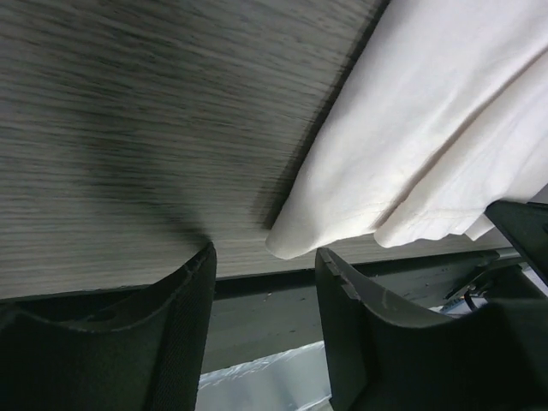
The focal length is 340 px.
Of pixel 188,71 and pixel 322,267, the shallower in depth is pixel 188,71.
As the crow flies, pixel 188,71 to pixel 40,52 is 3.2cm.
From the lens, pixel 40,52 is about 7.2cm away.
